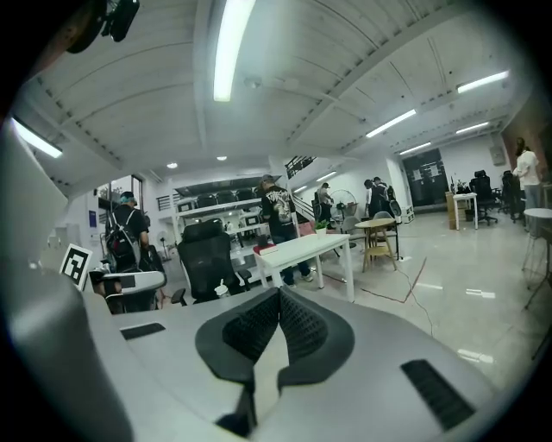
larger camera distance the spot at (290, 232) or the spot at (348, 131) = the spot at (348, 131)
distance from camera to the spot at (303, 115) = 2.13 m
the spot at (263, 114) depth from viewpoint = 1.95 m
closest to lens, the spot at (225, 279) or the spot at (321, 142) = the spot at (225, 279)
